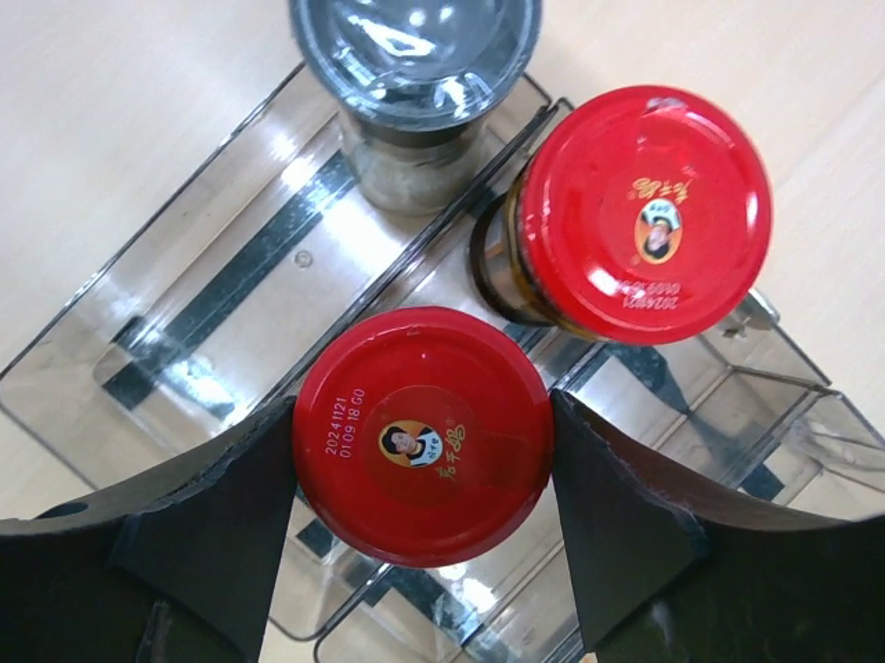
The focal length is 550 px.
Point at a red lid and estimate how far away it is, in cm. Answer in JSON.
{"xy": [425, 417], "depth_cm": 13.3}
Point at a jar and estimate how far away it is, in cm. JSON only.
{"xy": [416, 69], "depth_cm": 13.5}
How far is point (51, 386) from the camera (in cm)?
25.8
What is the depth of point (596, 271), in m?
0.135
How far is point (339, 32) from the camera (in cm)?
13.4
